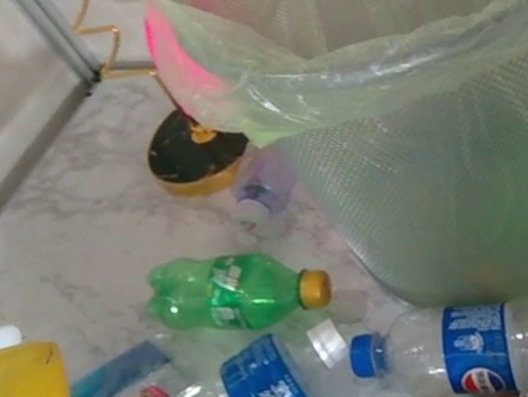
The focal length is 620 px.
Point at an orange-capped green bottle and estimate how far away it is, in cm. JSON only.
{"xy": [247, 291], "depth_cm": 48.8}
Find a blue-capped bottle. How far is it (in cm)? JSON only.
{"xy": [474, 350], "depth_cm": 38.8}
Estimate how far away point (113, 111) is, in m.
0.846
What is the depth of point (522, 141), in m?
0.305
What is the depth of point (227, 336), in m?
0.527
